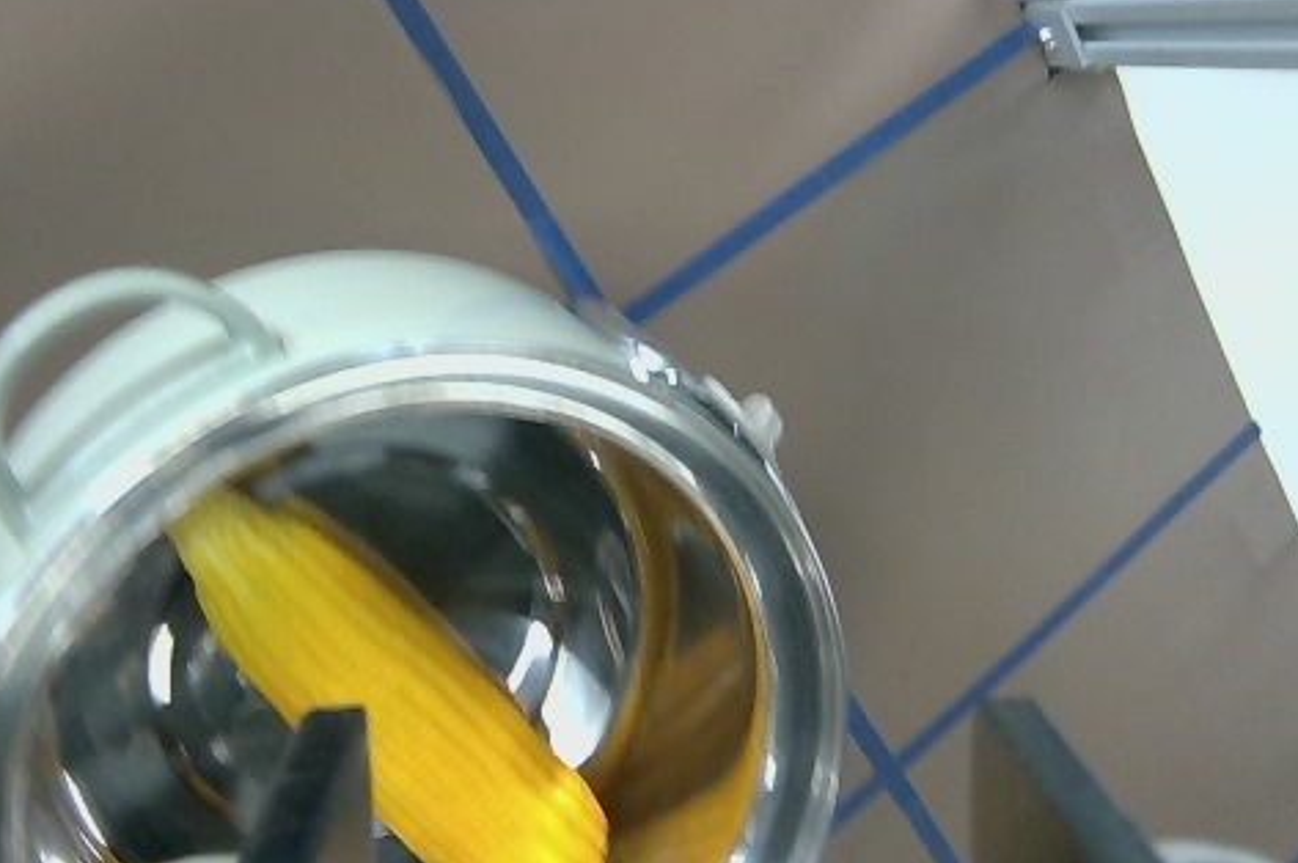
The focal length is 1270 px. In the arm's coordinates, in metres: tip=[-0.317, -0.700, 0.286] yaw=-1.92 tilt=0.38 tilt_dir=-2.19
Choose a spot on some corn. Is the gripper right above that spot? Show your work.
Corn: pixel (317, 622)
Spot straight below the gripper: (389, 427)
Gap right in the image: about -0.010 m
Gap up in the image: about -0.068 m
Image right, in the arm's axes = (cos(yaw), sin(yaw)) = (cos(-1.92), sin(-1.92)) = (-0.342, -0.940)
Image up, in the arm's axes = (-sin(yaw), cos(yaw)) = (0.940, -0.342)
Move = gap right * image right + gap up * image up = -0.010 * (-0.342, -0.940) + (-0.068) * (0.940, -0.342) = (-0.061, 0.033) m
New position = tip + move = (-0.317, -0.700) + (-0.061, 0.033) = (-0.378, -0.667) m
Distance to move = sqrt((-0.061)^2 + 0.033^2) = 0.069 m
Lined up (within 0.02 m)? 0.069 >= 0.02, so no
